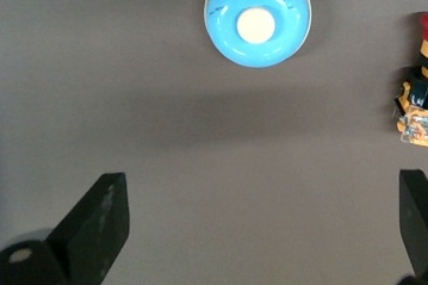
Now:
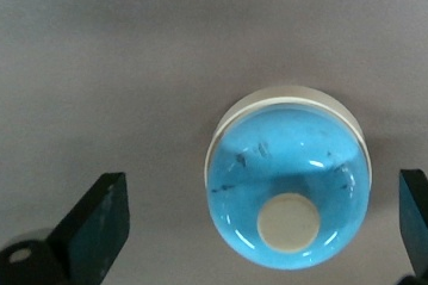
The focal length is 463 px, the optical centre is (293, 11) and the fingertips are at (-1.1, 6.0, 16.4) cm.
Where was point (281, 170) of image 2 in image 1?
out of view
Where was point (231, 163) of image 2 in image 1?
out of view
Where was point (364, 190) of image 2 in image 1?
[303, 12]
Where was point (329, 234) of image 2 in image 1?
[282, 35]
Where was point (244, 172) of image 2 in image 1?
out of view
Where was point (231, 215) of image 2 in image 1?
[221, 24]
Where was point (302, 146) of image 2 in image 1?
out of view
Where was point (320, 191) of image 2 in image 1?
[275, 7]
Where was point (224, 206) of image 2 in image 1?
[217, 20]
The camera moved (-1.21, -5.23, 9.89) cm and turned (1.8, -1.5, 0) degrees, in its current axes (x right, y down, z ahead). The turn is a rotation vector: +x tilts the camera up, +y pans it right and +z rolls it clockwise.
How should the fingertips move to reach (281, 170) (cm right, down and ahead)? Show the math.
Same point in image 1: out of view, so can't triangulate
Depth ≈ 15.0 cm
Right of the camera = (x − centre x) × depth / focal length = (281 − 293) × 15.0 / 463 = -0.4 cm
Down from the camera = (y − centre y) × depth / focal length = (170 − 11) × 15.0 / 463 = 5.2 cm
From the fingertips = (right, down, depth) − fingertips = (-0.4, 5.2, 15.0) − (-1.1, 6.0, 16.4) = (0.7, -0.8, -1.4) cm
Would closing now pinch that exact spot? yes
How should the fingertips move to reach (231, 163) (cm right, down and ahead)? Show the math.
Same point in image 1: out of view, so can't triangulate
Depth ≈ 15.3 cm
Right of the camera = (x − centre x) × depth / focal length = (231 − 293) × 15.3 / 463 = -2.0 cm
Down from the camera = (y − centre y) × depth / focal length = (163 − 11) × 15.3 / 463 = 5.0 cm
From the fingertips = (right, down, depth) − fingertips = (-2.0, 5.0, 15.3) − (-1.1, 6.0, 16.4) = (-0.9, -1.0, -1.1) cm
Would closing now pinch that exact spot? maybe
